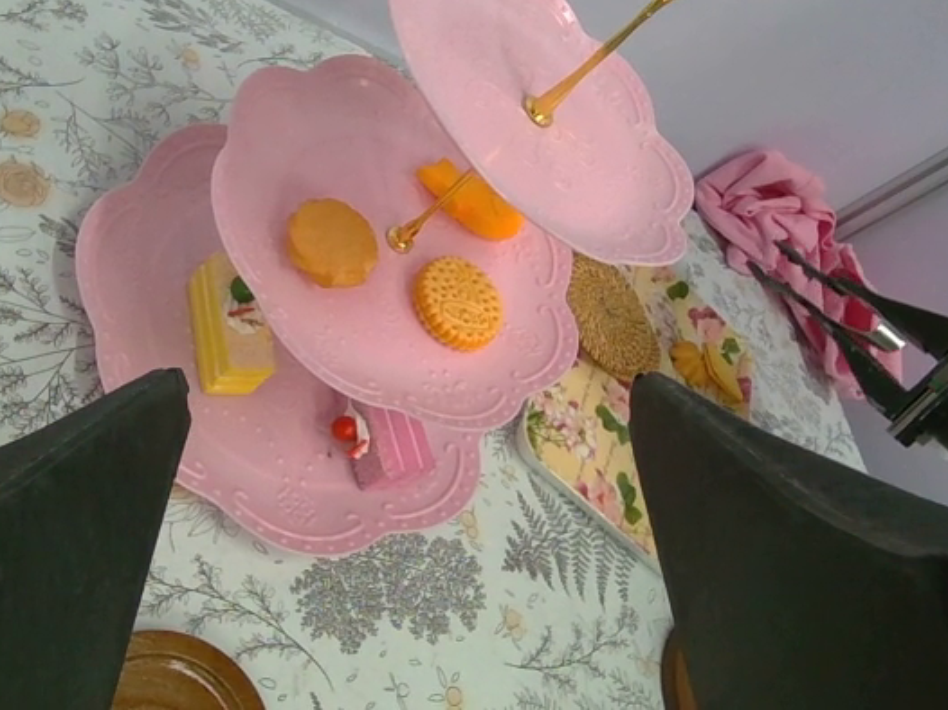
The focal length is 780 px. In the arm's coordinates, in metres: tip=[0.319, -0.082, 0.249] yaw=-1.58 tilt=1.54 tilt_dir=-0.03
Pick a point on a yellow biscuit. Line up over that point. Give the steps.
Yellow biscuit: at (456, 296)
Where the gripper would land: (69, 639)
Error right in the picture ~ 0.109 m
Error up in the picture ~ 0.145 m
Picture right, in the arm's axes = (cos(yaw), sin(yaw)) = (cos(-1.58), sin(-1.58)) = (-0.009, -1.000)
Picture up, in the arm's axes = (-sin(yaw), cos(yaw)) = (1.000, -0.009)
Move = error right * picture right + error up * picture up = 0.109 * (-0.009, -1.000) + 0.145 * (1.000, -0.009) = (0.144, -0.110) m
Target = tip + move = (0.319, -0.082) + (0.144, -0.110) = (0.463, -0.192) m
Length of the move = sqrt(0.144**2 + (-0.110)**2) = 0.181 m
Already lined up (within 0.02 m)? 0.181 >= 0.02, so no
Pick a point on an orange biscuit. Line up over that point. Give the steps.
Orange biscuit: at (334, 249)
Where the gripper would land: (69, 639)
Error right in the picture ~ 0.042 m
Error up in the picture ~ 0.139 m
Picture right, in the arm's axes = (cos(yaw), sin(yaw)) = (cos(-1.58), sin(-1.58)) = (-0.009, -1.000)
Picture up, in the arm's axes = (-sin(yaw), cos(yaw)) = (1.000, -0.009)
Move = error right * picture right + error up * picture up = 0.042 * (-0.009, -1.000) + 0.139 * (1.000, -0.009) = (0.139, -0.043) m
Target = tip + move = (0.319, -0.082) + (0.139, -0.043) = (0.458, -0.125) m
Length of the move = sqrt(0.139**2 + (-0.043)**2) = 0.145 m
Already lined up (within 0.02 m)? 0.145 >= 0.02, so no
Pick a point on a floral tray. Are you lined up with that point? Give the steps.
Floral tray: at (572, 435)
Where the gripper would land: (69, 639)
Error right in the picture ~ 0.294 m
Error up in the picture ~ 0.174 m
Picture right, in the arm's axes = (cos(yaw), sin(yaw)) = (cos(-1.58), sin(-1.58)) = (-0.009, -1.000)
Picture up, in the arm's axes = (-sin(yaw), cos(yaw)) = (1.000, -0.009)
Move = error right * picture right + error up * picture up = 0.294 * (-0.009, -1.000) + 0.174 * (1.000, -0.009) = (0.171, -0.296) m
Target = tip + move = (0.319, -0.082) + (0.171, -0.296) = (0.490, -0.378) m
Length of the move = sqrt(0.171**2 + (-0.296)**2) = 0.342 m
Lined up (within 0.02 m)? 0.342 >= 0.02, so no
